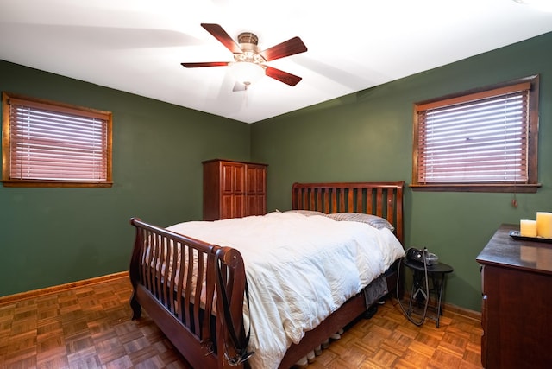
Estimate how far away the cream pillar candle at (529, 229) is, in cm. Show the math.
Edge pixels: (519, 228), (536, 228)
Real span ≈ 11.3 cm
Span in the image = 536 − 519 = 17 px
Focal length ≈ 240 px
Distance = focal length × real span / span in the image = 240 × 11.3 / 17 = 159.5 cm
